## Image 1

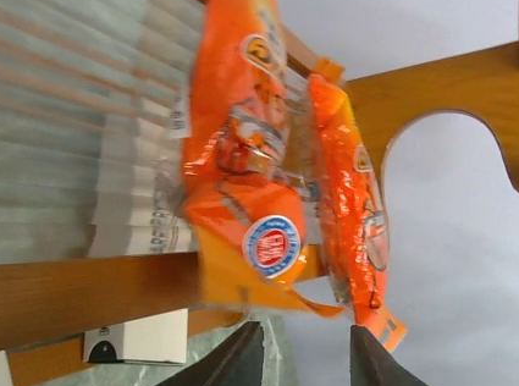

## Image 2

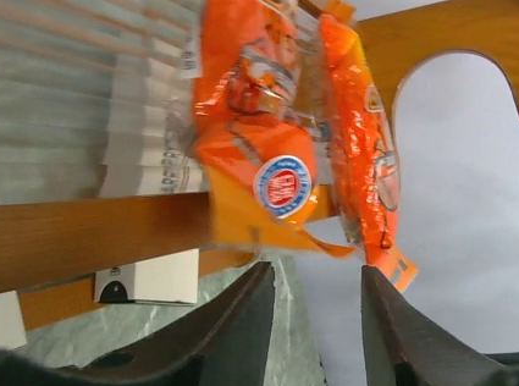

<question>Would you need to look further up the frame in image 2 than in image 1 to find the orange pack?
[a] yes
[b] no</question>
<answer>a</answer>
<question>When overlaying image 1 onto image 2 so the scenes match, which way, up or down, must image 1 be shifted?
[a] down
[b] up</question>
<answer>b</answer>
